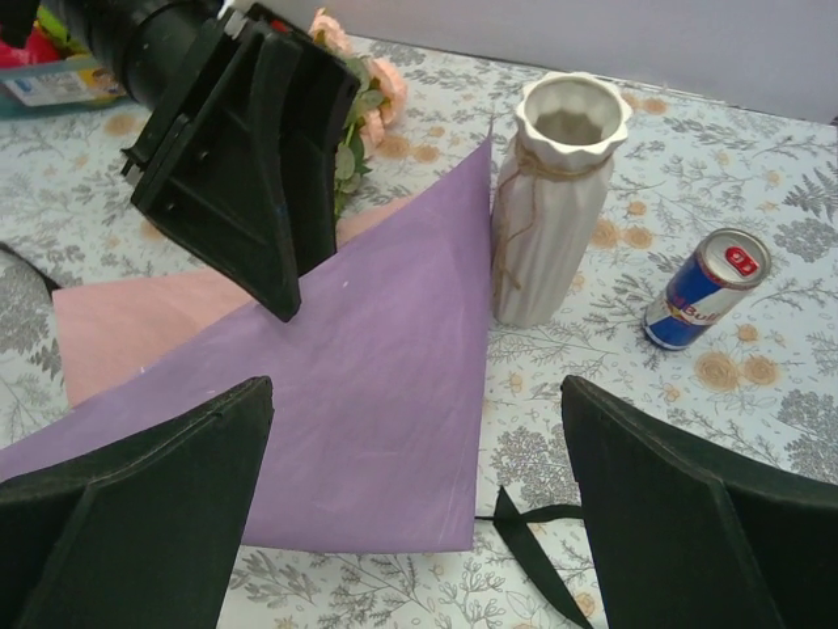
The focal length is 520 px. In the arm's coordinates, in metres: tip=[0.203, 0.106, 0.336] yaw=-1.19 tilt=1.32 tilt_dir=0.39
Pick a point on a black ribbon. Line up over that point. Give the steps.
Black ribbon: at (511, 523)
Where the gripper would land: (435, 507)
Offset right in the image ≈ 0.064 m
Offset up in the image ≈ -0.013 m
Image right, in the arm's axes = (cos(yaw), sin(yaw)) = (cos(-1.19), sin(-1.19)) = (0.372, -0.928)
Image up, in the arm's axes = (-sin(yaw), cos(yaw)) = (0.928, 0.372)
Move = offset right * image right + offset up * image up = 0.064 * (0.372, -0.928) + (-0.013) * (0.928, 0.372) = (0.012, -0.064) m
Target = tip + move = (0.203, 0.106) + (0.012, -0.064) = (0.215, 0.042) m
Length of the move = sqrt(0.012^2 + (-0.064)^2) = 0.065 m
Lined up before the move (within 0.02 m)? 0.065 >= 0.02, so no
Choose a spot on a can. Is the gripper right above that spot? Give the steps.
Can: at (728, 262)
Where the gripper would land: (435, 507)
Offset right in the image ≈ 0.225 m
Offset up in the image ≈ 0.159 m
Image right, in the arm's axes = (cos(yaw), sin(yaw)) = (cos(-1.19), sin(-1.19)) = (0.372, -0.928)
Image up, in the arm's axes = (-sin(yaw), cos(yaw)) = (0.928, 0.372)
Move = offset right * image right + offset up * image up = 0.225 * (0.372, -0.928) + 0.159 * (0.928, 0.372) = (0.231, -0.150) m
Target = tip + move = (0.203, 0.106) + (0.231, -0.150) = (0.434, -0.044) m
Length of the move = sqrt(0.231^2 + (-0.150)^2) = 0.275 m
Lined up (within 0.02 m)? 0.275 >= 0.02, so no
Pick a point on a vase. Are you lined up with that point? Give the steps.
Vase: at (571, 117)
Where the gripper would land: (435, 507)
Offset right in the image ≈ 0.099 m
Offset up in the image ≈ 0.225 m
Image right, in the arm's axes = (cos(yaw), sin(yaw)) = (cos(-1.19), sin(-1.19)) = (0.372, -0.928)
Image up, in the arm's axes = (-sin(yaw), cos(yaw)) = (0.928, 0.372)
Move = offset right * image right + offset up * image up = 0.099 * (0.372, -0.928) + 0.225 * (0.928, 0.372) = (0.246, -0.008) m
Target = tip + move = (0.203, 0.106) + (0.246, -0.008) = (0.449, 0.098) m
Length of the move = sqrt(0.246^2 + (-0.008)^2) = 0.246 m
Lined up (within 0.02 m)? 0.246 >= 0.02, so no
